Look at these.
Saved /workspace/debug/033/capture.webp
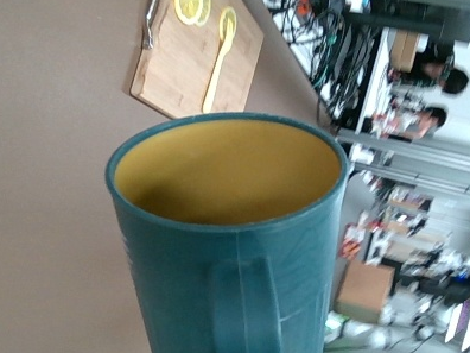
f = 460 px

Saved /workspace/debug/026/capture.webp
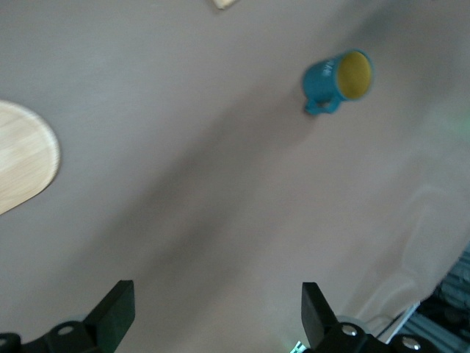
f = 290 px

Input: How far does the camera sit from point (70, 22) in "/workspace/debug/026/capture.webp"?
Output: 38.5cm from the camera.
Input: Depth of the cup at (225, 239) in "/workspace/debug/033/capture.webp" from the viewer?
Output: Looks like 12.4cm.
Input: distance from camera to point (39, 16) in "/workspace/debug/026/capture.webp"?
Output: 37.2cm from the camera.
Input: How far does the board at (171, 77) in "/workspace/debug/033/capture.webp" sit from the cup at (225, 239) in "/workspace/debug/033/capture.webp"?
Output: Looks like 57.7cm.
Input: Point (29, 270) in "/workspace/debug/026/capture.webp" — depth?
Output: Approximately 41.4cm.
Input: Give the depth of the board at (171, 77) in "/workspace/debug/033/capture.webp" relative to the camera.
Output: Somewhere near 67.3cm.
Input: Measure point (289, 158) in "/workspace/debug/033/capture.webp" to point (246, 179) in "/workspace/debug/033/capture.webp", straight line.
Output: Estimated: 2.1cm.
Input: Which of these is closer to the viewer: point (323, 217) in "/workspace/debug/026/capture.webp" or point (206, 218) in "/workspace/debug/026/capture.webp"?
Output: Point (206, 218) in "/workspace/debug/026/capture.webp", it seems.
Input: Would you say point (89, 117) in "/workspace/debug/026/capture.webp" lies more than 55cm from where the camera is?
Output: Nope.
